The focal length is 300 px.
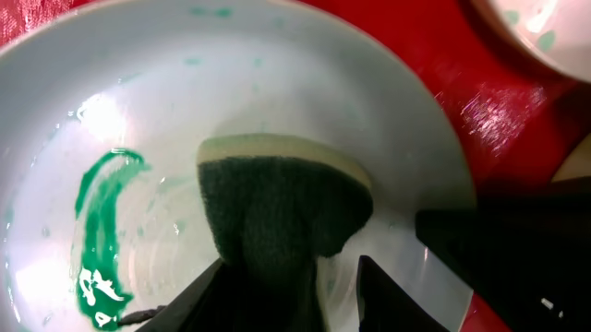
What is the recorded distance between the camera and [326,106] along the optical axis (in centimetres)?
11.2

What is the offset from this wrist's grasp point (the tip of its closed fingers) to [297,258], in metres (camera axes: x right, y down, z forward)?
(0.001, -0.001, 0.012)

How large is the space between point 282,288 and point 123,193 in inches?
2.57

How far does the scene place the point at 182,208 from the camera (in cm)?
11.0

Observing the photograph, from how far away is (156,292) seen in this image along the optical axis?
0.377ft

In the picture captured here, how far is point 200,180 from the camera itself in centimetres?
10.8

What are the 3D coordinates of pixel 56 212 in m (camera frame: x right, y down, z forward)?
(-0.083, 0.016, 0.102)

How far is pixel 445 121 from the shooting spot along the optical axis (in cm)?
11.3

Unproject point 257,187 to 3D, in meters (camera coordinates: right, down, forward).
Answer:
(-0.014, 0.007, 0.106)

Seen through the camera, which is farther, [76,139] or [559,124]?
[559,124]

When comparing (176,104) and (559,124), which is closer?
(176,104)

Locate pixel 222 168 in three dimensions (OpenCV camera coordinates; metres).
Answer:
(-0.026, 0.000, 0.106)

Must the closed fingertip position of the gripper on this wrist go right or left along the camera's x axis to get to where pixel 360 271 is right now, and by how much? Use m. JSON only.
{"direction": "right", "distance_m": 0.020}

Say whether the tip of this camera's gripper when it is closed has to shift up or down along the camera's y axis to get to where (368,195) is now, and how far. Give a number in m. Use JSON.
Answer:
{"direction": "up", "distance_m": 0.022}

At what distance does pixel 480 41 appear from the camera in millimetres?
119

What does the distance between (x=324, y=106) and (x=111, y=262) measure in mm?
97

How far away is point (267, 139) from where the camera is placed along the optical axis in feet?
0.359

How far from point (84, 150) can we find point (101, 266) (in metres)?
0.043

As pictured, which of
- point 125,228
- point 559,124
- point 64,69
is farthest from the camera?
point 559,124

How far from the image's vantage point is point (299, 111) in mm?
110

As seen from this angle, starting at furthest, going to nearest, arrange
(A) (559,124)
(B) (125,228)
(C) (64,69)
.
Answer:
(A) (559,124) > (B) (125,228) > (C) (64,69)

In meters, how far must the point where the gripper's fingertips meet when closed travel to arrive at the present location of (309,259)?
0.016

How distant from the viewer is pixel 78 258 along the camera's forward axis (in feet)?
0.350

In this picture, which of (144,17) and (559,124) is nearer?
(144,17)

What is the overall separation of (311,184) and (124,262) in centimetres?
7.5

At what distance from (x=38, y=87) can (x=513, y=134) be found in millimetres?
177

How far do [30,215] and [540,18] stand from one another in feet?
0.676
